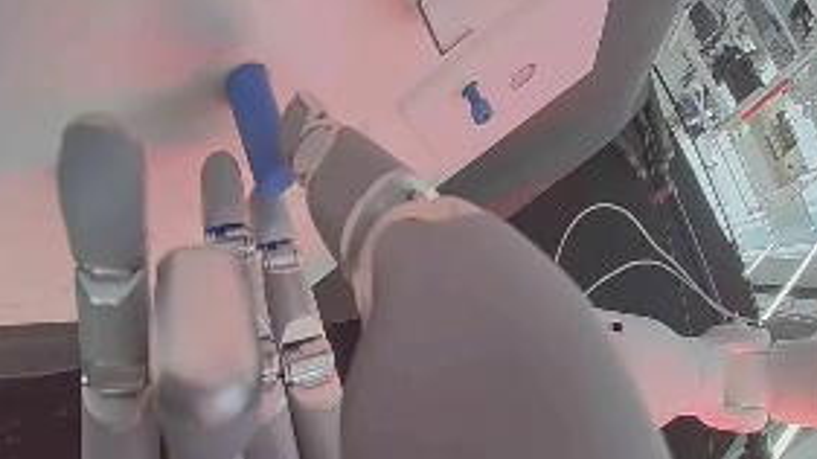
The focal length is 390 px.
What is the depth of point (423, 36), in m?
0.182
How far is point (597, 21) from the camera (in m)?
0.249
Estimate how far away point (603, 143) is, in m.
0.612
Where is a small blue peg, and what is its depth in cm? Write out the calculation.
Pixel: (257, 126)
Edge pixels: (240, 65), (281, 195)
Size in the image = √((281 - 240)² + (195 - 65)²) = 136 px
True size ≈ 4.6 cm
Depth = focal length · true size / size in the image = 390 · 4.6 / 136 = 13.2 cm
